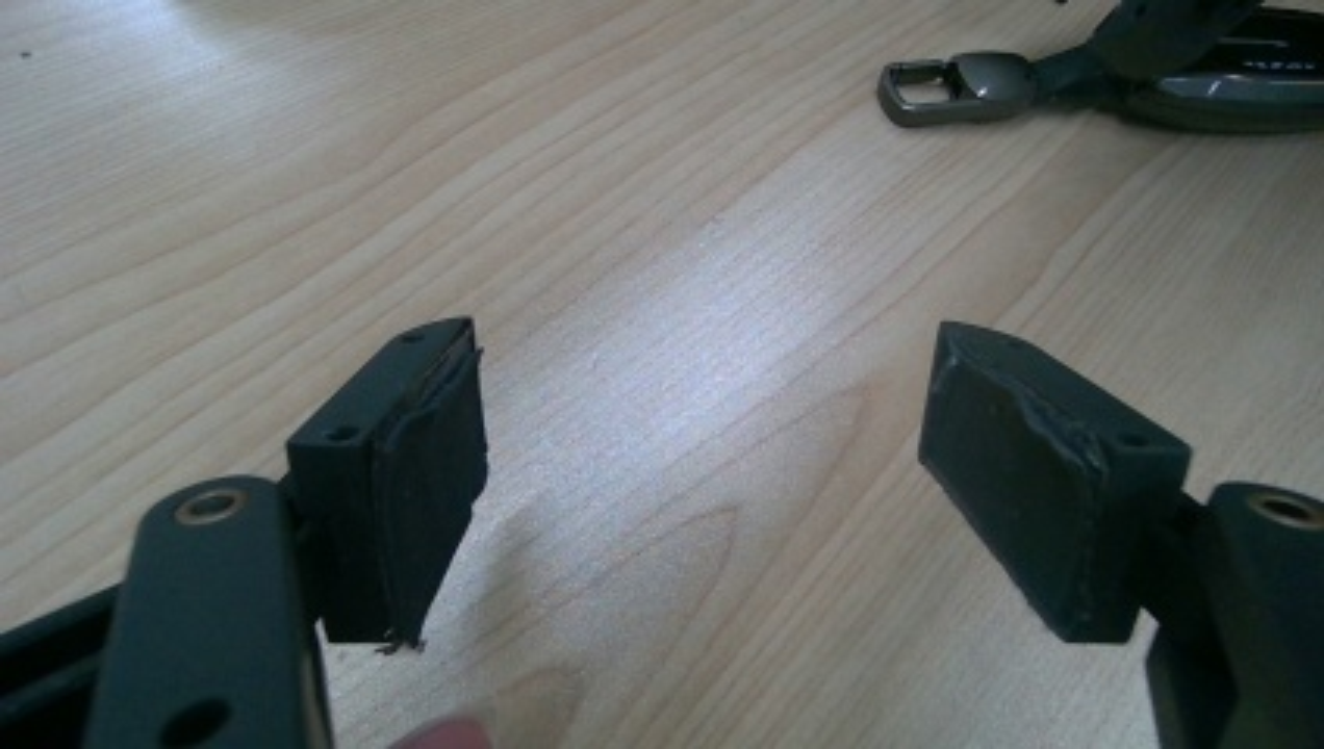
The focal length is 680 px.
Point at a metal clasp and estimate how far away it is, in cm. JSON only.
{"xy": [985, 82], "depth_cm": 18.4}
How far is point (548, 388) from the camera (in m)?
0.14
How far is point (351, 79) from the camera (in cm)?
18.1
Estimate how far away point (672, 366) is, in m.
0.14
